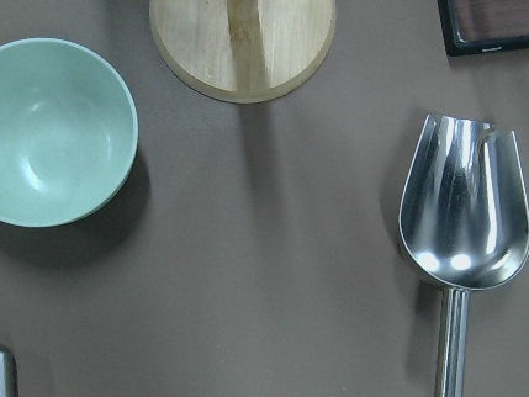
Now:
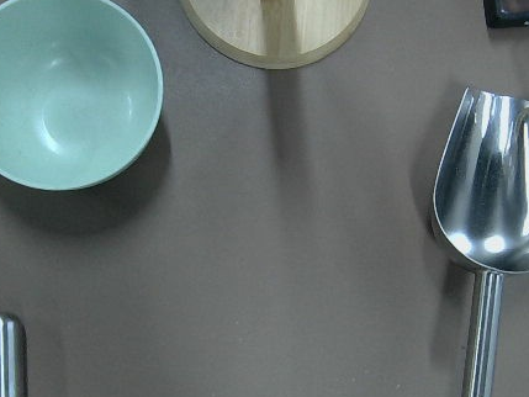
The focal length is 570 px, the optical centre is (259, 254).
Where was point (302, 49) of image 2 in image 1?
[272, 84]
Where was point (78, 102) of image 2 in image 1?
[60, 142]
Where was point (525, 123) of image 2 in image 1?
[486, 145]
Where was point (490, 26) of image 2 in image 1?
[449, 54]
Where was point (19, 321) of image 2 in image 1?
[9, 352]
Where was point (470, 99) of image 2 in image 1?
[432, 124]
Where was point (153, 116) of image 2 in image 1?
[130, 154]
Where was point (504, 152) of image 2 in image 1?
[467, 173]
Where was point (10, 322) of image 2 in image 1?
[0, 353]
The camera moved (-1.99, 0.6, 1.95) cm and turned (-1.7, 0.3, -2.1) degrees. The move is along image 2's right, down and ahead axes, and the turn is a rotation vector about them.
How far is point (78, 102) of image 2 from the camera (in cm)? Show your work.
Match in image 1: (60, 142)
Lens distortion: small
Without the rotation = (60, 142) rotated by (1.7, -0.3, 2.1) degrees = (60, 117)
Disparity in x = 60 - 78 = -18 px
Pixels from centre = 60 - 259 = -199 px
Depth = (focal length * move right - pixels from centre * move ahead) / disparity = (570 * (-1.99) - (-199) * 1.95) / (-18) = (-1134.3 - (-388.05)) / (-18) = -746.25 / (-18) = 41.5 cm
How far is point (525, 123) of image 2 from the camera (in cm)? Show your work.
Match in image 1: (486, 145)
Lens distortion: small
Without the rotation = (486, 145) rotated by (1.7, -0.3, 2.1) degrees = (488, 136)
Disparity in x = 488 - 525 = -37 px
Pixels from centre = 488 - 259 = 229 px
Depth = (focal length * move right - pixels from centre * move ahead) / disparity = (570 * (-1.99) - 229 * 1.95) / (-37) = (-1134.3 - 446.55) / (-37) = -1580.85 / (-37) = 42.7 cm
